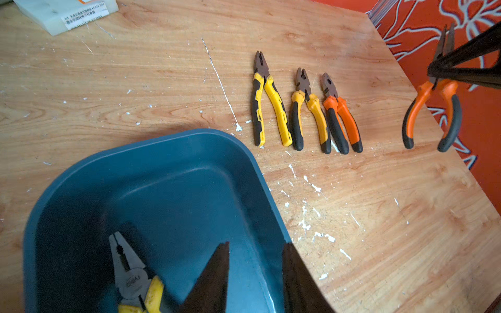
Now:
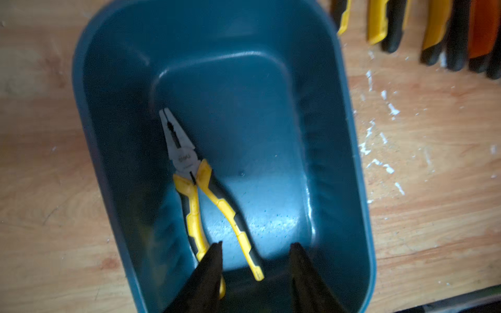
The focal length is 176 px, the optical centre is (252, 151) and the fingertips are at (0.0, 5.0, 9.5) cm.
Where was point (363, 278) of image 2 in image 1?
out of view
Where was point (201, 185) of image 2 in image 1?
[150, 309]
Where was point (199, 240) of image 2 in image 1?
out of view
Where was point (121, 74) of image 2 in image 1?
[73, 211]
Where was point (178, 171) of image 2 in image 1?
[125, 299]
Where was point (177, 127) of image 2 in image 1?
[127, 248]
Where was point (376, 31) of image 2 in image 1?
[286, 139]
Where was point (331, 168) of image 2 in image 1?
[276, 253]
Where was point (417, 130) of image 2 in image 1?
[339, 199]
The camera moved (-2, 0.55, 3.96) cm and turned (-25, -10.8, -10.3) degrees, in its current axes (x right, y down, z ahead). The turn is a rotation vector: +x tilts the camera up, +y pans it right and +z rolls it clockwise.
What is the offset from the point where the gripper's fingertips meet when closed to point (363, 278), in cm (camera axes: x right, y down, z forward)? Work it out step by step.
Same point in image 1: out of view, so can't triangulate
Depth by eye ≈ 13.8 cm
Right of the camera ≈ 8.7 cm
Down from the camera ≈ 9.4 cm
From the fingertips = (right, down, depth) - fingertips = (8.7, 9.4, 13.8) - (0.0, 5.0, 9.5) = (8.7, 4.4, 4.3) cm
Is that point where the fingertips would close? no
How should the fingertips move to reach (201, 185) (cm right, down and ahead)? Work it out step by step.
Same point in image 1: (150, 309)
Lens distortion: small
With the camera's turn undone = (150, 309) rotated by (25, 10.8, 10.3) degrees = (193, 187)
Shift in x = 193 - 201 = -8 px, too small to triangulate
Depth by eye ≈ 15.5 cm
Right of the camera ≈ -4.5 cm
Down from the camera ≈ 2.8 cm
From the fingertips = (right, down, depth) - fingertips = (-4.5, 2.8, 15.5) - (0.0, 5.0, 9.5) = (-4.5, -2.2, 6.0) cm
Is that point where the fingertips would close? no
